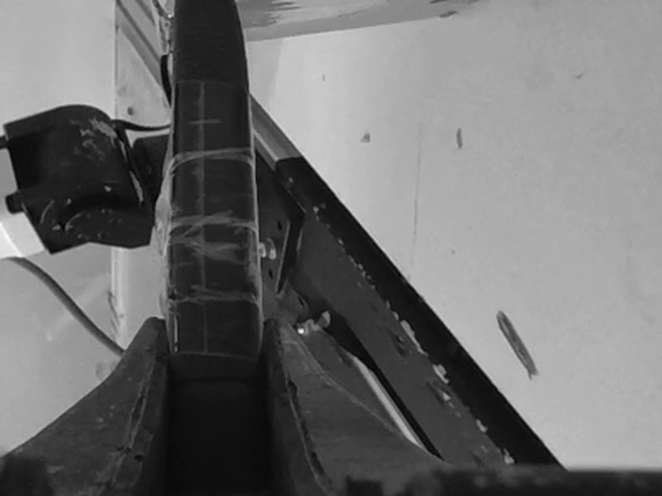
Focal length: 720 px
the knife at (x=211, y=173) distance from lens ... 0.135 metres.
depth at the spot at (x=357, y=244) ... 0.390 metres.
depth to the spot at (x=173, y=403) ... 0.100 metres.
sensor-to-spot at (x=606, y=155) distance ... 0.244 metres.
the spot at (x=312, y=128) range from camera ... 0.403 metres.
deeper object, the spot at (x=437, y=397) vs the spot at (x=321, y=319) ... The spot at (x=321, y=319).
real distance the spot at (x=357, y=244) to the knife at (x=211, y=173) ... 0.258 metres.
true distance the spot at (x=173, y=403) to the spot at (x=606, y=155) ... 0.188 metres.
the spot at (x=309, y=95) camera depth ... 0.401 metres.
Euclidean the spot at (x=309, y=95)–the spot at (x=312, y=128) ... 0.019 metres.
